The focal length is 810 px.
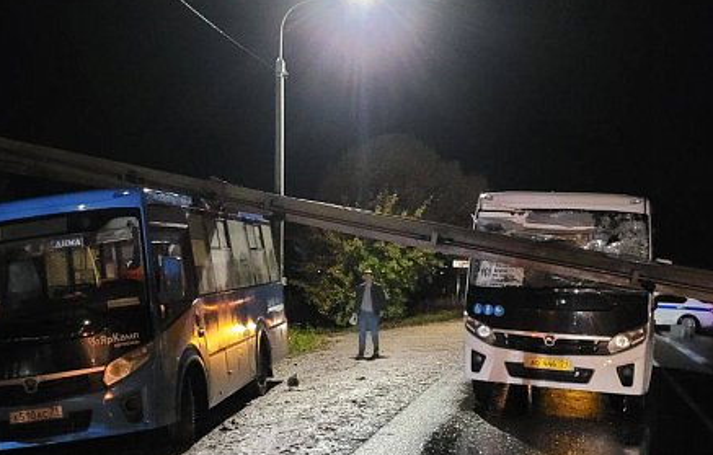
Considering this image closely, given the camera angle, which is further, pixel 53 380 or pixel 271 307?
pixel 271 307

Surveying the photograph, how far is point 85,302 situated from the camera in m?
7.88

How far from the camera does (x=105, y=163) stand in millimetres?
8704

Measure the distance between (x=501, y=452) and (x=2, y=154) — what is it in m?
5.86

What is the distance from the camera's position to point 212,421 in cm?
1018

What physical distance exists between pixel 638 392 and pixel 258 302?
17.9 feet

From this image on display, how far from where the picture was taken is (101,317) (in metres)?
7.70

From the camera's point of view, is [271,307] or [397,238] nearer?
[397,238]

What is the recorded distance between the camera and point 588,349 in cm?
967

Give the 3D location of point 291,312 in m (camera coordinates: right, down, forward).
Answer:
(-2.37, 3.09, 29.55)

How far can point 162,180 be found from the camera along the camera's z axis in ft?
29.9

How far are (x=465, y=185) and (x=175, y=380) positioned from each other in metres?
27.2

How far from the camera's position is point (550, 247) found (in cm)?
869

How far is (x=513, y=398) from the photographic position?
11535 mm

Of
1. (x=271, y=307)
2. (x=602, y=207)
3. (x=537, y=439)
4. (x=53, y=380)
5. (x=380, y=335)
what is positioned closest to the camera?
(x=53, y=380)

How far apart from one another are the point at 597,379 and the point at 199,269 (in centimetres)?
489

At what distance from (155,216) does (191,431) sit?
92.6 inches

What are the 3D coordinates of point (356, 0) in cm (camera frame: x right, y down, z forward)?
(0, -463, 1654)

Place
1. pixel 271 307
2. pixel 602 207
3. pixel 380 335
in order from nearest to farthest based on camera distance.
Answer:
pixel 602 207, pixel 271 307, pixel 380 335

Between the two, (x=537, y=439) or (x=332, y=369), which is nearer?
(x=537, y=439)

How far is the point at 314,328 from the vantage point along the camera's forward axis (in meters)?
24.9

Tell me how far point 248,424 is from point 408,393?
2.95 metres

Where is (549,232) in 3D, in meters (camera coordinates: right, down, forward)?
(2.54, 0.07, 10.68)
